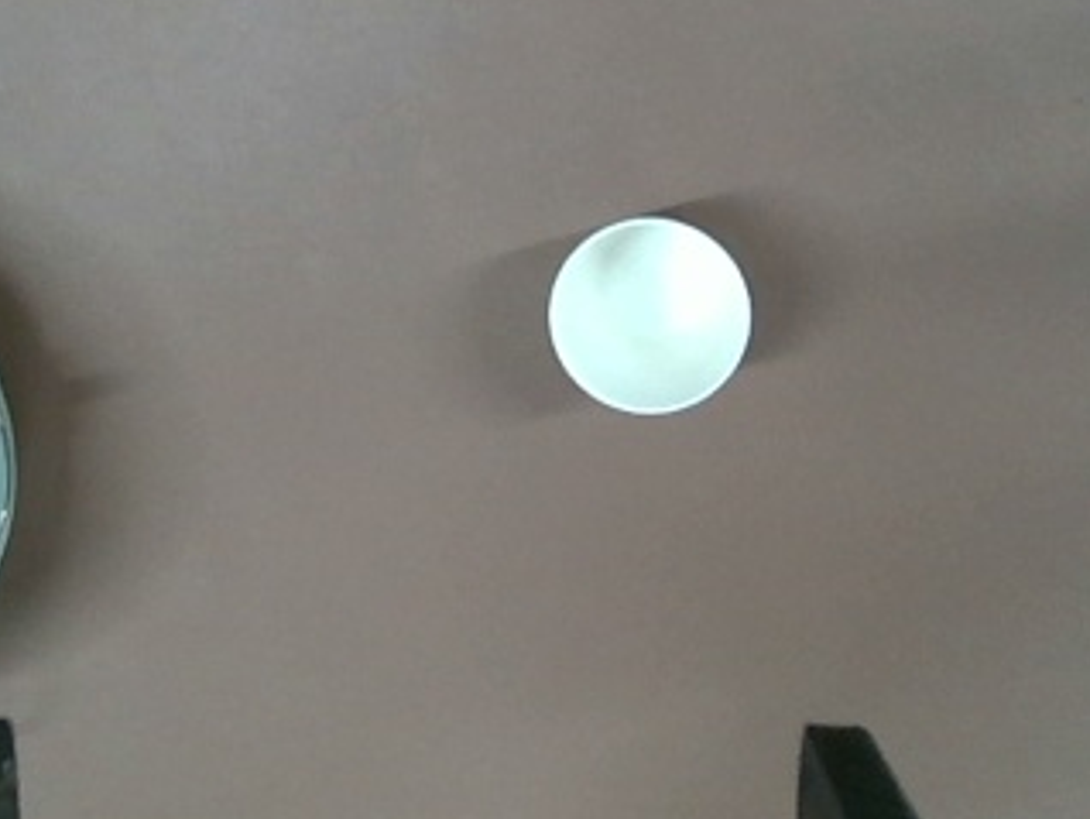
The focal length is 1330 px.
To pick up the cup at (x=652, y=313), how wide is it across? 7.7 centimeters
What's the depth to the cup at (x=652, y=313)? 54.3 centimeters
